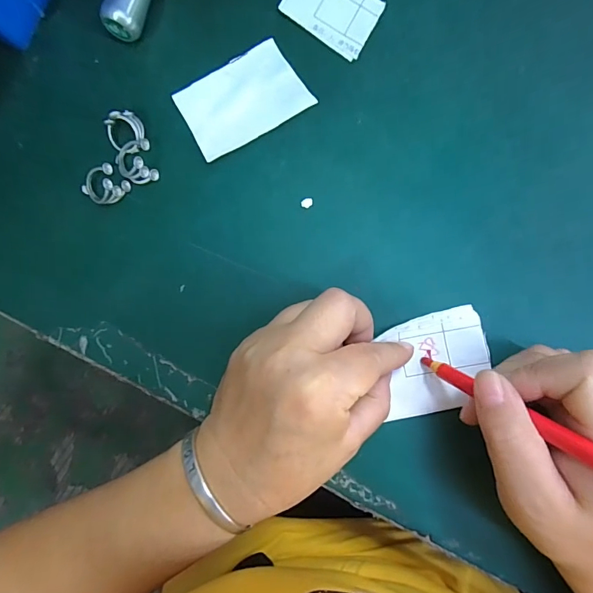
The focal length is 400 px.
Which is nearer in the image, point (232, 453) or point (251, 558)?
point (232, 453)

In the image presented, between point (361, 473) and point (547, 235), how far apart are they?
0.585 ft

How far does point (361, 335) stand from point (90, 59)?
232mm

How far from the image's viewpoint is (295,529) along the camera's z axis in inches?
12.91

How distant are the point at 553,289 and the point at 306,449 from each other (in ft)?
0.578

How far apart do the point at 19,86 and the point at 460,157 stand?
10.67 inches

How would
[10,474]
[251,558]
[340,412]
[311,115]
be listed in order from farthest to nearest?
1. [10,474]
2. [251,558]
3. [311,115]
4. [340,412]

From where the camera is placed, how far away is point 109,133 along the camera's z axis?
0.237 m

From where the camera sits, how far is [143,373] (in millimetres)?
235

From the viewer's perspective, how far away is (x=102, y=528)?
0.615ft

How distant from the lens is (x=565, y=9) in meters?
0.251

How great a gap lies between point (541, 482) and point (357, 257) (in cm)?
13.9

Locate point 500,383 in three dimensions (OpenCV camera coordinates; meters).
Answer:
(0.091, 0.039, 0.180)

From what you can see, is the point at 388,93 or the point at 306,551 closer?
the point at 388,93

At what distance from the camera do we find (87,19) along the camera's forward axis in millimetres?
244

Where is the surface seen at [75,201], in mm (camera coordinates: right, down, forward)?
(-132, -56, 239)

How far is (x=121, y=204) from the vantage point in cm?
24.1

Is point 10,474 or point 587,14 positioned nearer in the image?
point 587,14

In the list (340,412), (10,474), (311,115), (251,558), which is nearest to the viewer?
(340,412)

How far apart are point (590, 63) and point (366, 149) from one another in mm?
151

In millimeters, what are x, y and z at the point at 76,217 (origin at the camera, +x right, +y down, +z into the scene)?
(-131, -47, 239)

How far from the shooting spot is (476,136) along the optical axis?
9.49 inches

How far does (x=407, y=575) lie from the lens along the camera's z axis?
0.918 feet
